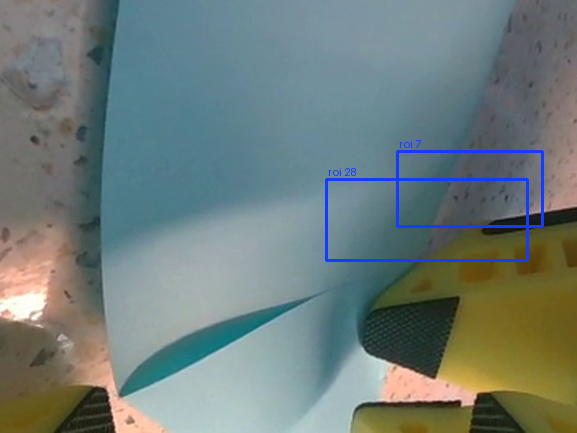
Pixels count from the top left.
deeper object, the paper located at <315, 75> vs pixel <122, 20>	The paper located at <315, 75>
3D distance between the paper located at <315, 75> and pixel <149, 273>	4.5cm
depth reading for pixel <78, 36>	7.8cm
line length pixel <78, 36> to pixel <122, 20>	0.6cm
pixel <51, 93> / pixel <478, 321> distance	10.8cm
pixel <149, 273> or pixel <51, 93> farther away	Pixel <149, 273>
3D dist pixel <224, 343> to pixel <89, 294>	3.3cm
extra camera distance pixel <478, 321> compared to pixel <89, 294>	5.2cm
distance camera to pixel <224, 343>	11.9cm
